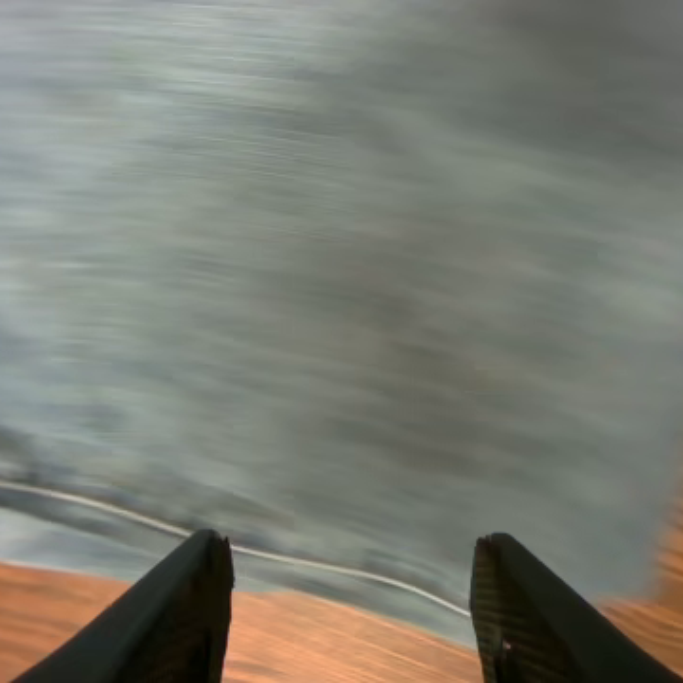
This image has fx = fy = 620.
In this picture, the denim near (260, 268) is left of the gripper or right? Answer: left
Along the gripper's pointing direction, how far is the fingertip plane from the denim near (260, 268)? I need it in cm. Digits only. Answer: 12.4
